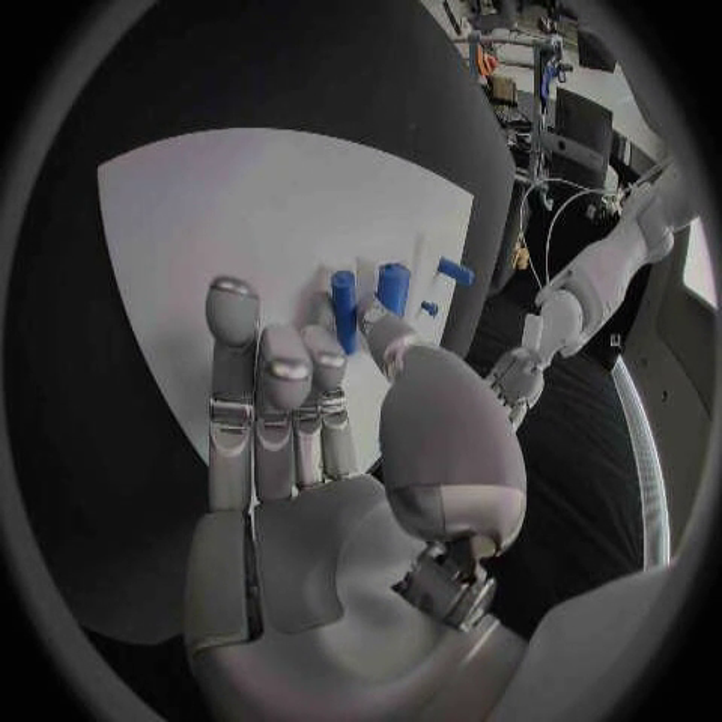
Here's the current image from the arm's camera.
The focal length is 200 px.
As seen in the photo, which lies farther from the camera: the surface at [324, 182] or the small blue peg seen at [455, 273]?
small blue peg seen at [455, 273]
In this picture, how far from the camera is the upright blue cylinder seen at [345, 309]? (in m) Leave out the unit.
0.130
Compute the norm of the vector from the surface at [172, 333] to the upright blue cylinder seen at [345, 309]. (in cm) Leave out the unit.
10.1
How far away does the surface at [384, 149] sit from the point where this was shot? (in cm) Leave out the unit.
11.9
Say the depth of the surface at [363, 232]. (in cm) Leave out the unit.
13.6
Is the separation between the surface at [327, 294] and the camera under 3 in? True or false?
false
